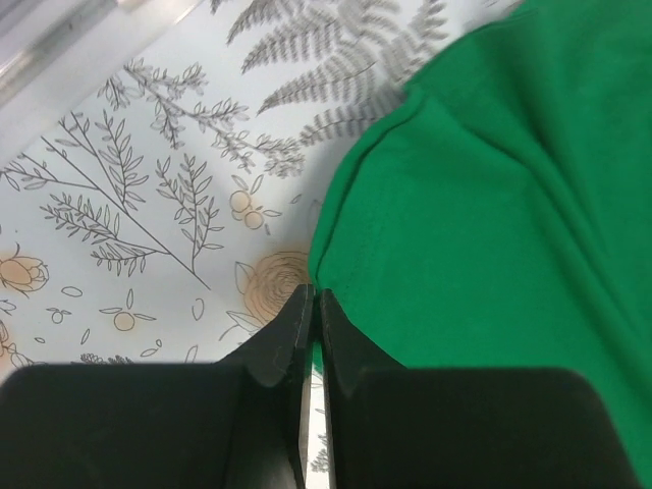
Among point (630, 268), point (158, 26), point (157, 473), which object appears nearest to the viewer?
point (157, 473)

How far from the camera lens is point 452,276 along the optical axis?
203 millimetres

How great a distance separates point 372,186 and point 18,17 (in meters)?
0.17

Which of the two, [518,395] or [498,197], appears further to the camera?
[498,197]

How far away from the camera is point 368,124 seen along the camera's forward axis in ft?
0.59

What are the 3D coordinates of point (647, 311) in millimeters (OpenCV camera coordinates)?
(191, 36, 228)

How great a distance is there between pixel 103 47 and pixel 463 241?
186mm

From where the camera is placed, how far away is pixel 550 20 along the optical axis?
6.94 inches

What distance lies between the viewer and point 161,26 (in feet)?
0.54

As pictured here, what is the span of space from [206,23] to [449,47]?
0.11 meters

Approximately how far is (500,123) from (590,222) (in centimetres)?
7.1

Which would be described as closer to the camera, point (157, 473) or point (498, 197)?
point (157, 473)

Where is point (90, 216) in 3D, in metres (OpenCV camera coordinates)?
(-0.098, -0.014, 0.170)

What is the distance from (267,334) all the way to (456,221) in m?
0.13

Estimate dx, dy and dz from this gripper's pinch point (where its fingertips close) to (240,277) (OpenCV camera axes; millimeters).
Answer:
(-35, -4, 38)

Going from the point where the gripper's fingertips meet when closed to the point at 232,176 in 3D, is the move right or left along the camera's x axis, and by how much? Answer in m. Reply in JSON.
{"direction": "left", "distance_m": 0.036}

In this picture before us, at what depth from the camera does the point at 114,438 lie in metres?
0.03

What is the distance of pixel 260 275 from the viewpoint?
0.19 metres

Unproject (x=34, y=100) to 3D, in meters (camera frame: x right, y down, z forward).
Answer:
(-0.122, -0.063, 0.169)

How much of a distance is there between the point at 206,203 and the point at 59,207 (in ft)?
0.20

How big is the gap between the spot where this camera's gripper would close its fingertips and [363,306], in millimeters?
54

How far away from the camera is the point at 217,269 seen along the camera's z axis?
0.18 meters

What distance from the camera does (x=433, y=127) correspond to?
0.17 m

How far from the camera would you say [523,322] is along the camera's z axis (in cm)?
21.7

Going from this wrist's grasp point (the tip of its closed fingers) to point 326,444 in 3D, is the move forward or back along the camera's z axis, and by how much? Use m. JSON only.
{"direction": "back", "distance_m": 0.093}

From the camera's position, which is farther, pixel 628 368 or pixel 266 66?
pixel 628 368

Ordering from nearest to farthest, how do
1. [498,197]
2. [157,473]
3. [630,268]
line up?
[157,473], [498,197], [630,268]
